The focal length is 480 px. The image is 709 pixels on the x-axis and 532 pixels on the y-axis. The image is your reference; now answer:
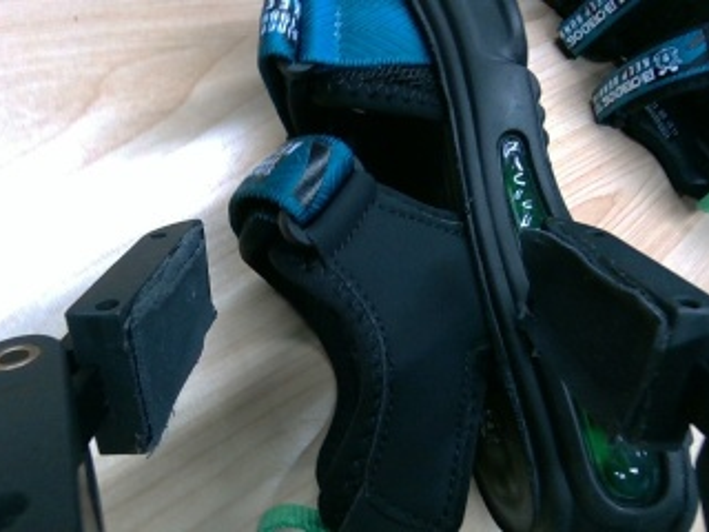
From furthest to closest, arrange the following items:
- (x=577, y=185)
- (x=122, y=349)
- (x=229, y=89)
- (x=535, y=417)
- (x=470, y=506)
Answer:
(x=577, y=185)
(x=229, y=89)
(x=470, y=506)
(x=535, y=417)
(x=122, y=349)

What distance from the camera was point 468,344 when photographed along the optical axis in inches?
4.63

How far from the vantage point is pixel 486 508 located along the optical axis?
0.154 metres

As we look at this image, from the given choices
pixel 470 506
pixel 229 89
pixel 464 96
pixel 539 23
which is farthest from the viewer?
pixel 539 23

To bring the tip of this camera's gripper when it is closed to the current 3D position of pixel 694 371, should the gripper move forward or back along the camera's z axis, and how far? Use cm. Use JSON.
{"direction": "back", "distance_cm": 3.7}

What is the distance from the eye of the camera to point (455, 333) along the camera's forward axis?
11.9 centimetres

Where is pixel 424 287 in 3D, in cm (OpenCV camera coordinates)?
(1.7, 0.5, 12.1)

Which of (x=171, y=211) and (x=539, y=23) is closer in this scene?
(x=171, y=211)

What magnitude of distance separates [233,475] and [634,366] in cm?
10.0

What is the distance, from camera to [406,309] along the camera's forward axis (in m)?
0.118

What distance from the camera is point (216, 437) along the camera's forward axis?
0.129m

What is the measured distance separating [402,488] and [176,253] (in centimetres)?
7.0

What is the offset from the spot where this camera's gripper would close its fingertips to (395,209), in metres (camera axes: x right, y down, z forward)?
(0.010, -0.010, 0.016)

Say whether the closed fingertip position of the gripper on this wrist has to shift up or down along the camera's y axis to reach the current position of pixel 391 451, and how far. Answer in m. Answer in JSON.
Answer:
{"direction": "down", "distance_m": 0.046}

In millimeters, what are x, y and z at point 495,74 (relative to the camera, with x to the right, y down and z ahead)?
(38, -51, 130)

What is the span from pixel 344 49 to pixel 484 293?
0.075 meters

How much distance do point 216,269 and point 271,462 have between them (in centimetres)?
5.9

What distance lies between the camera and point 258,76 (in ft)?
0.600

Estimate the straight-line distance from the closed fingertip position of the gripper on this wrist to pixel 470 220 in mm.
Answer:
35

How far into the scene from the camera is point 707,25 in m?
0.218

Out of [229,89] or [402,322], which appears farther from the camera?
[229,89]

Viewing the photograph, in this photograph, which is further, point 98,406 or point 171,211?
point 171,211

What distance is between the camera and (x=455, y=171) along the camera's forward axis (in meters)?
0.129

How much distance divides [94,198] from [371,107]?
86 mm

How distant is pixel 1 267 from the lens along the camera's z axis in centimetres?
12.3

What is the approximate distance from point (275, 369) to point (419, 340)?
0.049 meters

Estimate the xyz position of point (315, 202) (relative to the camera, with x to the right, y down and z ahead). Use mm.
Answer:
(-9, -15, 114)
